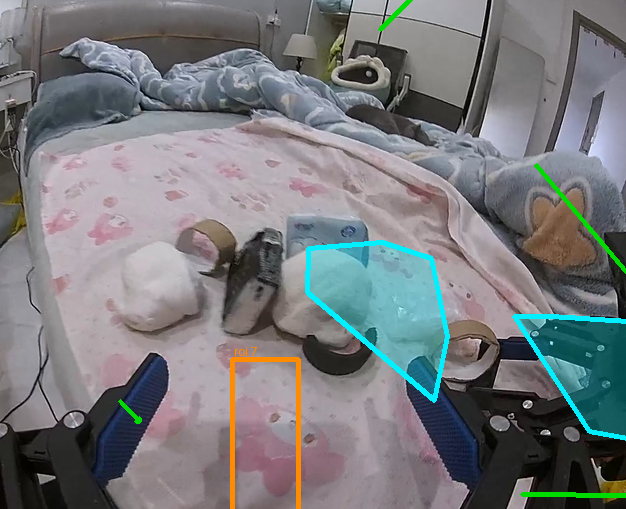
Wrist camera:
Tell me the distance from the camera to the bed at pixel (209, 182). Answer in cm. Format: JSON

{"value_cm": 39.1}

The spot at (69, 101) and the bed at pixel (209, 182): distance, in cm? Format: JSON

{"value_cm": 73.0}

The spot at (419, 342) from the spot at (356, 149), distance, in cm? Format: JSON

{"value_cm": 32.2}

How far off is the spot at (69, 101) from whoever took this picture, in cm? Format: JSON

{"value_cm": 60.5}

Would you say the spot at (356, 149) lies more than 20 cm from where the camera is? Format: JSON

{"value": true}

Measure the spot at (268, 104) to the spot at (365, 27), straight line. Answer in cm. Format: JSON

{"value_cm": 183.6}

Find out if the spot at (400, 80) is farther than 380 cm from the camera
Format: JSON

{"value": false}

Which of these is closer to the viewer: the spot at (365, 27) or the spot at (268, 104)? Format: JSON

{"value": "spot at (268, 104)"}

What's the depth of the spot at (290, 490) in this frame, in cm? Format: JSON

{"value_cm": 11.7}

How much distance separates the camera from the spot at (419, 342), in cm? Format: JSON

{"value_cm": 21.8}

